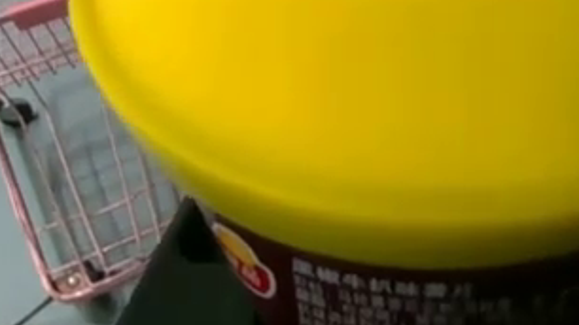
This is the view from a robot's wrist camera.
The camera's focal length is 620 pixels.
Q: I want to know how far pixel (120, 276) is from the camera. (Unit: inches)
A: About 47.5 inches from the camera.
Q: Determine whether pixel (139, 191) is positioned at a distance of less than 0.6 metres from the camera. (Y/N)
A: N.
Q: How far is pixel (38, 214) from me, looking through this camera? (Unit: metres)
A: 1.352 metres, roughly.
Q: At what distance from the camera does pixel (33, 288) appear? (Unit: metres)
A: 1.277 metres, roughly.
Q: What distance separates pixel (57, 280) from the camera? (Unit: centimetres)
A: 123.3 centimetres, roughly.
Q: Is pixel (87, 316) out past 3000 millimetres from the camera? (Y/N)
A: N.
